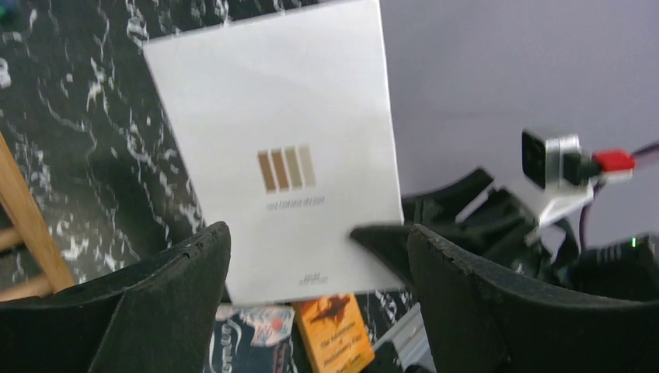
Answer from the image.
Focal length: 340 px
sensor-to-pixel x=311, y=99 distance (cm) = 22.1
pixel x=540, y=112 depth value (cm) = 50.7
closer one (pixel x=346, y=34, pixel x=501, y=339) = pixel x=501, y=339
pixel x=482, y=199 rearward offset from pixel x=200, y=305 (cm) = 18.5
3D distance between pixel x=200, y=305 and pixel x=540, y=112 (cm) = 56.5
